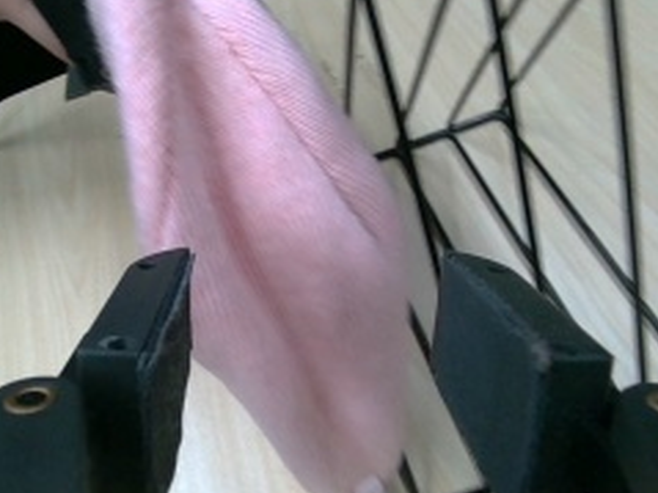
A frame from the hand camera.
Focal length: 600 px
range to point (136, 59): 5.1 inches
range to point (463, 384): 3.7 inches
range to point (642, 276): 11.6 inches
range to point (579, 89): 14.4 inches
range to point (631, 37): 15.0 inches
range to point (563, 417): 3.0 inches
